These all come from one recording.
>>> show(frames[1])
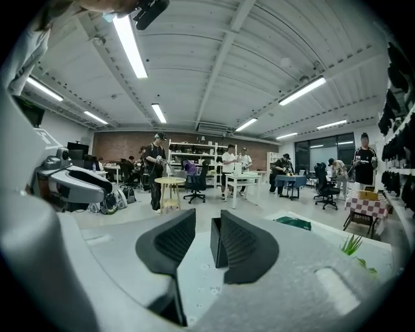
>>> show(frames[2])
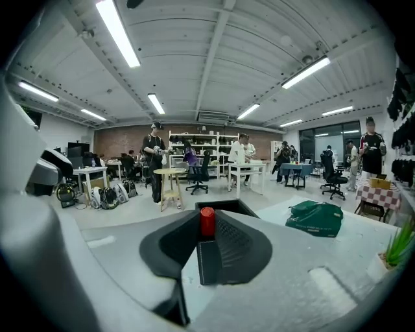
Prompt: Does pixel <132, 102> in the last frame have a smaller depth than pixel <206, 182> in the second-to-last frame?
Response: yes

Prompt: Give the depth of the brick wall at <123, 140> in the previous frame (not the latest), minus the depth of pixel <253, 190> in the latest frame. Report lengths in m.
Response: 1.13 m

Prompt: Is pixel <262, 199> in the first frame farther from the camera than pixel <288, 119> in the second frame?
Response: no

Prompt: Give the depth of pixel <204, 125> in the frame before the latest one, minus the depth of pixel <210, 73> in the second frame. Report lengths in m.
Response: 2.07 m

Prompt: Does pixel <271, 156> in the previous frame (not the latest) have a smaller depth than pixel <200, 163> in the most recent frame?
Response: no

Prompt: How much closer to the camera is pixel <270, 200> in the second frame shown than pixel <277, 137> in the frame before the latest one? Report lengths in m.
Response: 2.30 m

